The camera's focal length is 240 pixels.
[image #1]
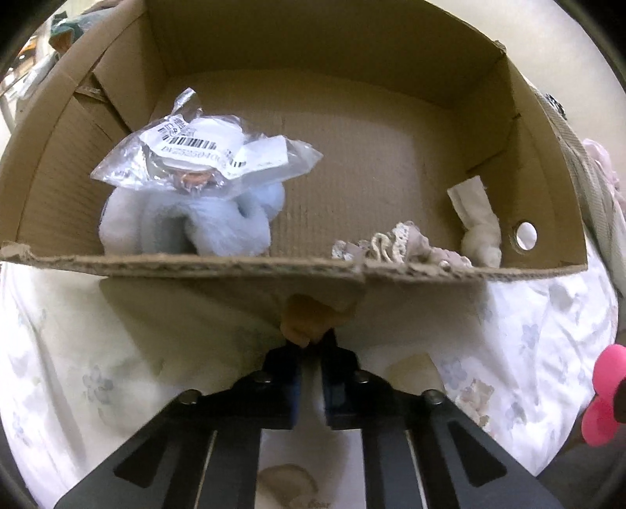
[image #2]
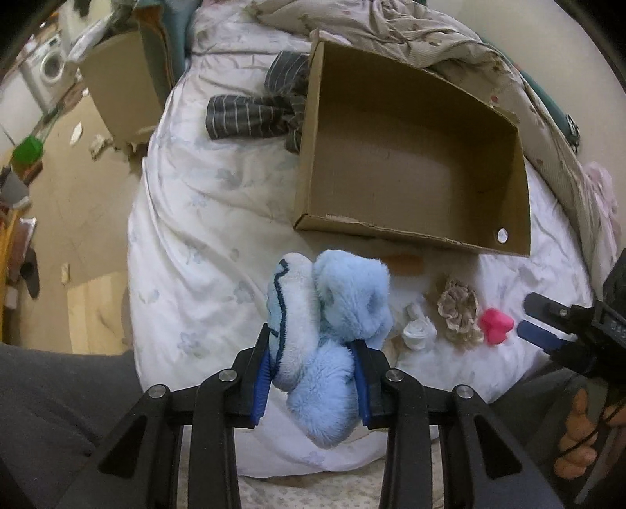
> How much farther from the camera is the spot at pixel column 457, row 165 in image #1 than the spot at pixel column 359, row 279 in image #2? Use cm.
7.8 cm.
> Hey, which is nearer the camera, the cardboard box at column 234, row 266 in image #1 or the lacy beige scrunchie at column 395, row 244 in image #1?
The cardboard box.
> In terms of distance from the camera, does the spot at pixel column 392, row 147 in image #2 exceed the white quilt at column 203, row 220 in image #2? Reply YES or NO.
YES.
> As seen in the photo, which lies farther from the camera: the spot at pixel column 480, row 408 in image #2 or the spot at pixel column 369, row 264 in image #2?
The spot at pixel column 369, row 264 in image #2.
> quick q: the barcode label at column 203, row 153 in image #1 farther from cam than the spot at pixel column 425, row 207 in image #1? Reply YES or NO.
NO.
